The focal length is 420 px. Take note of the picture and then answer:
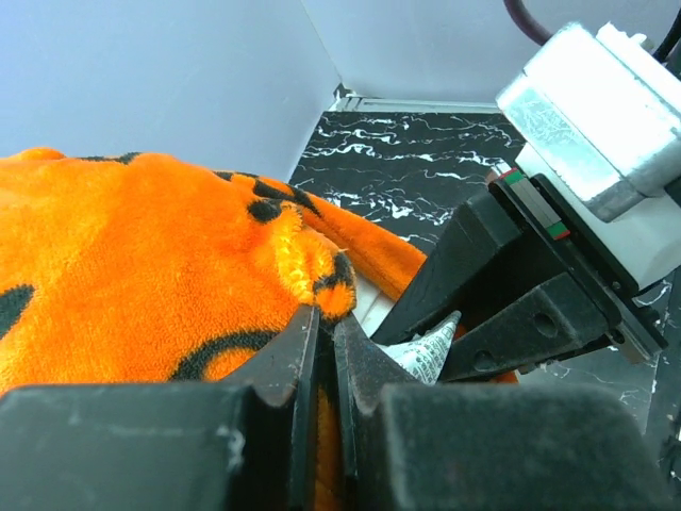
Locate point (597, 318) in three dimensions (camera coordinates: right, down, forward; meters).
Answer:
(0.081, 0.018, 0.126)

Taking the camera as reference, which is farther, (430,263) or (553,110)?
(430,263)

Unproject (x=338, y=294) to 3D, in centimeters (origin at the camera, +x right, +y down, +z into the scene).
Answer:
(0.2, 1.1, 13.2)

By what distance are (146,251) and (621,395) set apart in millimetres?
590

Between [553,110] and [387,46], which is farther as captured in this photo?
[387,46]

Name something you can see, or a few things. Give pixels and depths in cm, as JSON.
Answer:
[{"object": "label", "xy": [426, 351], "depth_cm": 16.5}]

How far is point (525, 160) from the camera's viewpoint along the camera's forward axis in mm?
154

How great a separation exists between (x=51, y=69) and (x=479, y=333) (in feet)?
2.082

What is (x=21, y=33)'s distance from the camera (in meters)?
0.502

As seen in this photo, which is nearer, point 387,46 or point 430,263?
point 430,263

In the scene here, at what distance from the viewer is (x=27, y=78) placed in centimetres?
51.9

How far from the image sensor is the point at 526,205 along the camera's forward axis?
14.2cm

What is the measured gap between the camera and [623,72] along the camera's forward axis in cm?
8.7

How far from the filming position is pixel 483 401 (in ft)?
0.125

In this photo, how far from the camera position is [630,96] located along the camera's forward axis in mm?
86

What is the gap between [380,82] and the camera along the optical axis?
0.943m

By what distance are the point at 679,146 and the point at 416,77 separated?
871 millimetres
